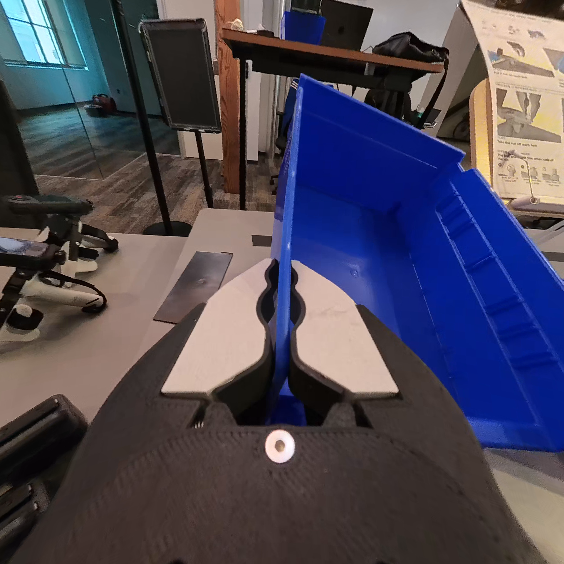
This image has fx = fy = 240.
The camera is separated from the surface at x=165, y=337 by 79 mm.
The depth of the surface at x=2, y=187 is 604 mm.
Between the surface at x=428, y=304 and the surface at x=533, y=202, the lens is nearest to the surface at x=428, y=304.
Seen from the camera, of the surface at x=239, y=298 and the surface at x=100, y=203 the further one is the surface at x=100, y=203.
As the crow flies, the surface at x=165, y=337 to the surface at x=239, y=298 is 30 mm.
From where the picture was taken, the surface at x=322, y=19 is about 1180 mm away.
